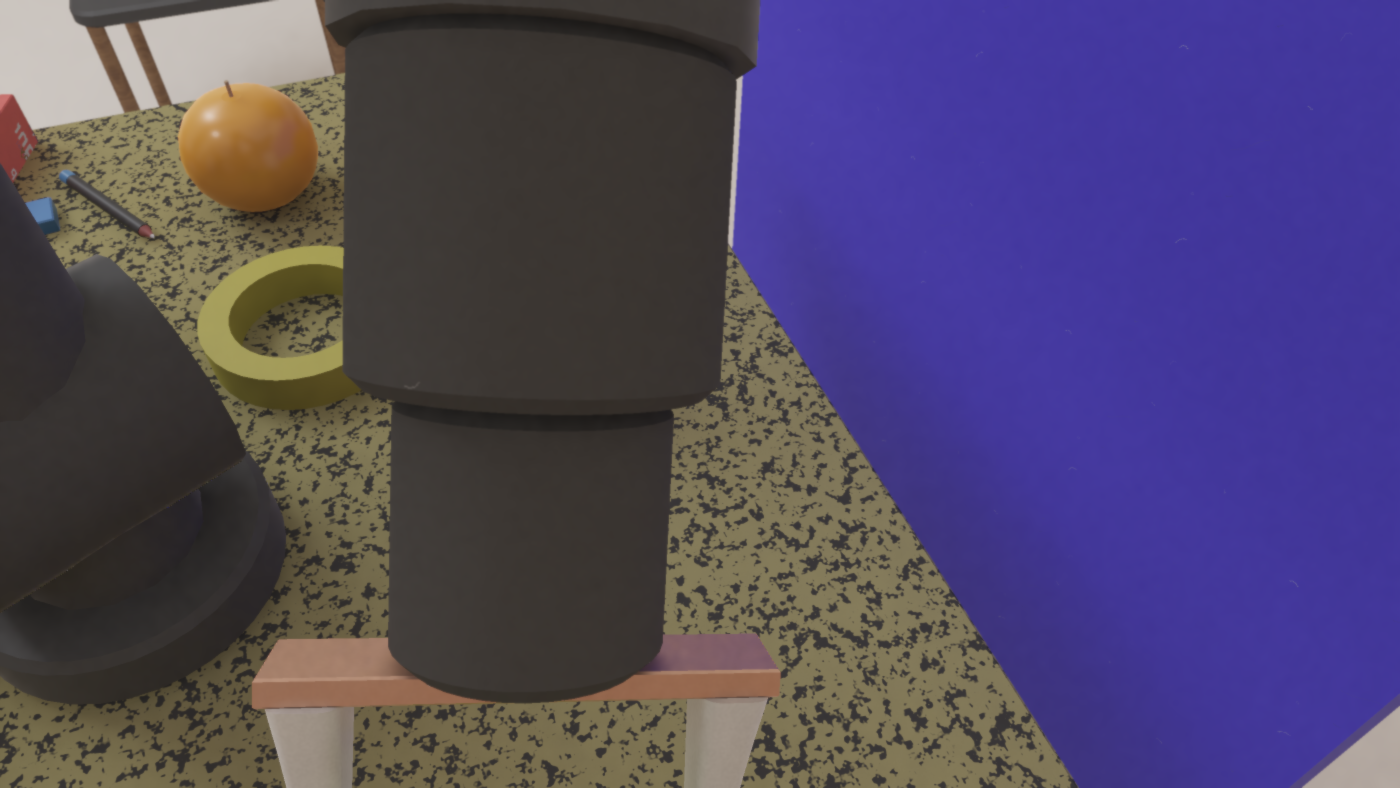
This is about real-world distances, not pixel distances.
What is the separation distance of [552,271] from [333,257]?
48.7cm

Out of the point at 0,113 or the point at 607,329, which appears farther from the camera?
the point at 0,113

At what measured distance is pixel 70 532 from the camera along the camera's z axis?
38.9cm

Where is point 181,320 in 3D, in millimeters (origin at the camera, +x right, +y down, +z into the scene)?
(-303, -43, 607)

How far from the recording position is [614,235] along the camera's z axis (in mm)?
170

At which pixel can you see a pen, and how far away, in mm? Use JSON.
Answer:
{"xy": [106, 204], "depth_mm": 663}

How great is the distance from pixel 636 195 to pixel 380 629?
1.193ft

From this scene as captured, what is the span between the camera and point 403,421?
189mm

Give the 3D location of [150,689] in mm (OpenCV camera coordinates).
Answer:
(-238, 128, 449)

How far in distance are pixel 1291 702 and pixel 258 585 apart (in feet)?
1.627

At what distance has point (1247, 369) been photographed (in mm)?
477

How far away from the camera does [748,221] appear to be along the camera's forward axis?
1.028 m

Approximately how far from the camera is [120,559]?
1.409ft

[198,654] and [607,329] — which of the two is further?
[198,654]

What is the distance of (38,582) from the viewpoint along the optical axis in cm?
39.5

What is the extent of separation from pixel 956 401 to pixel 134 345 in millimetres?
526

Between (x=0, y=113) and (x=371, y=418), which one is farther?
(x=0, y=113)

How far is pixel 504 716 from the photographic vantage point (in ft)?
1.478
